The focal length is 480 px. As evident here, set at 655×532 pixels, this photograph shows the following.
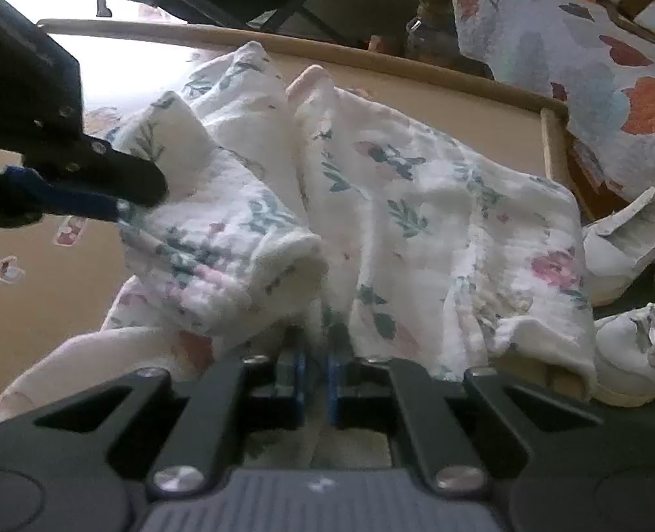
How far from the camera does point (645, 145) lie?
52.0cm

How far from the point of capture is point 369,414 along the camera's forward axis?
0.094 meters

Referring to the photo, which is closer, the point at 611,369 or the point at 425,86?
the point at 425,86

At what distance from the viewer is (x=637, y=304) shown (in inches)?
18.01

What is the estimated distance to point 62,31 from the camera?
0.377m

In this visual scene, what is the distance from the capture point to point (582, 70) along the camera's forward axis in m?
0.610

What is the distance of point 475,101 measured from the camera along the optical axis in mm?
313

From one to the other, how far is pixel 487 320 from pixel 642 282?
418mm

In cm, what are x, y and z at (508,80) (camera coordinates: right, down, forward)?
(34.7, -34.7, 81.9)

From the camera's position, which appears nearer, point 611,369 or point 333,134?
point 333,134

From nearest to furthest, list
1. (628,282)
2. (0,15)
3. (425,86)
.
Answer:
(0,15), (425,86), (628,282)

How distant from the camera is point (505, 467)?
0.067 metres

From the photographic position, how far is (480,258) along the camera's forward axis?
208 mm

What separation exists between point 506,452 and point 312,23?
1.389 m

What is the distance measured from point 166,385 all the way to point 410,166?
7.65 inches

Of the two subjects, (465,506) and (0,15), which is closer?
(465,506)

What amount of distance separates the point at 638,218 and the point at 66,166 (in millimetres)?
547

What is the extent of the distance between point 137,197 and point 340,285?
8.7 centimetres

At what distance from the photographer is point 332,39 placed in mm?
1300

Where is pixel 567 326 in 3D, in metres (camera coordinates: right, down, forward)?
(0.102, 0.027, 0.186)

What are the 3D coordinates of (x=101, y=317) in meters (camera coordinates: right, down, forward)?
(-0.092, 0.022, 0.181)

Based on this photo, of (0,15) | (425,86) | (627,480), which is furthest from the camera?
(425,86)

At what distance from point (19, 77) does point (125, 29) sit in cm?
34.2
